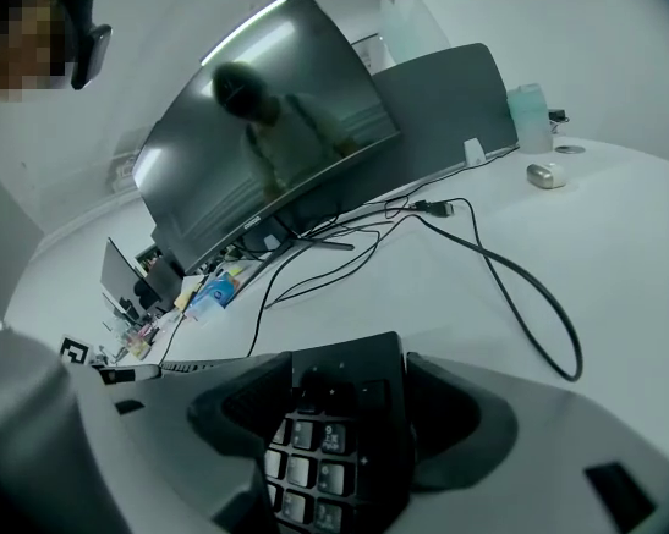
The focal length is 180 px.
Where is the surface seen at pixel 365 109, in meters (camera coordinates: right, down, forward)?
(0.041, -0.233, 0.220)

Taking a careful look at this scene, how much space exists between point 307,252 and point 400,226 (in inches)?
7.54

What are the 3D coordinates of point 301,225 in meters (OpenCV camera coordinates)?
(-0.084, -0.105, 0.461)

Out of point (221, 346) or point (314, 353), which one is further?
point (221, 346)

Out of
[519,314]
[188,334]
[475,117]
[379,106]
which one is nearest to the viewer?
[519,314]

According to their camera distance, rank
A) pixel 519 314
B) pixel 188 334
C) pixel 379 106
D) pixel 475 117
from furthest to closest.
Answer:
pixel 188 334
pixel 475 117
pixel 379 106
pixel 519 314

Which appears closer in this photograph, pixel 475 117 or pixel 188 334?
pixel 475 117

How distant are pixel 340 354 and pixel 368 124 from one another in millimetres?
296

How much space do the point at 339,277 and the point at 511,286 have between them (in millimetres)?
181

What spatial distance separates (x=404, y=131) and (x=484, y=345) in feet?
1.26

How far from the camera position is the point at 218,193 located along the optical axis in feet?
1.07

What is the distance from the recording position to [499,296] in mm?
101

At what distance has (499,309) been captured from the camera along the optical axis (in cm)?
9.5

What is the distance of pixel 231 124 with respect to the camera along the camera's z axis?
0.849ft

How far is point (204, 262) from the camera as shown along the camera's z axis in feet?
1.36

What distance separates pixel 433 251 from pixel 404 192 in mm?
234

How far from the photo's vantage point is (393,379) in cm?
8.9

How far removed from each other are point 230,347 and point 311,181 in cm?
28.6

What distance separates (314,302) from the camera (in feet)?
0.73

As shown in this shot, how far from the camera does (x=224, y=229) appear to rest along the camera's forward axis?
14.14 inches

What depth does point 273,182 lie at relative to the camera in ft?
0.98

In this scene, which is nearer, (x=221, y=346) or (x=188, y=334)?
(x=221, y=346)

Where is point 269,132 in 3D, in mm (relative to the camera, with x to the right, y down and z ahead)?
(-111, -220, 259)
